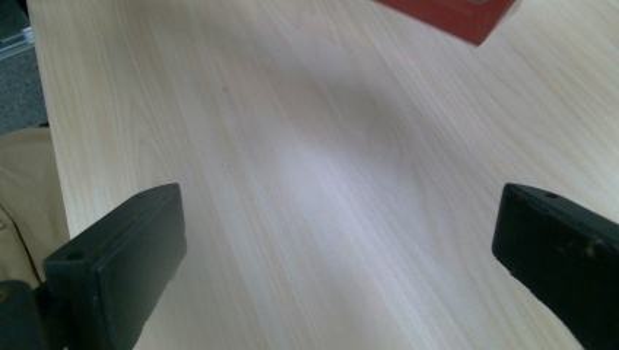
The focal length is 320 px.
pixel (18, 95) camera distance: 1.063 meters
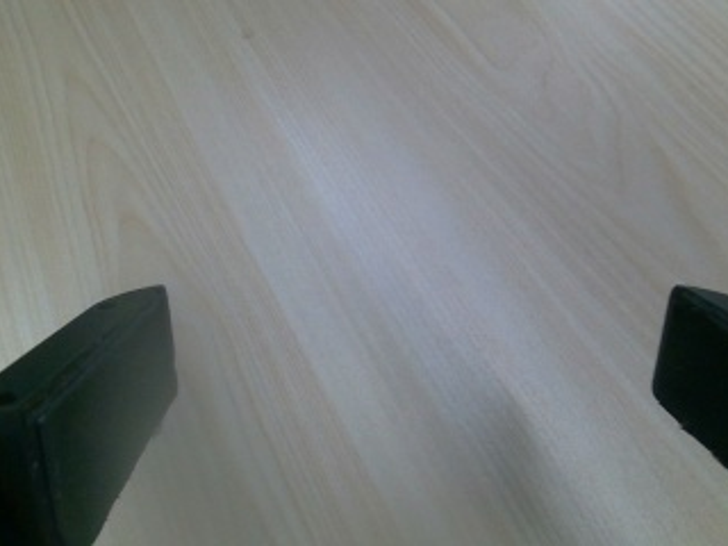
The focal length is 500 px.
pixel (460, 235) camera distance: 0.175 meters
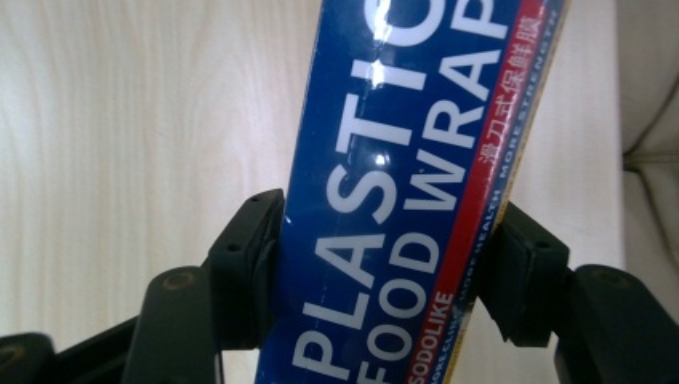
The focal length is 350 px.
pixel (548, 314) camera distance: 0.070 meters
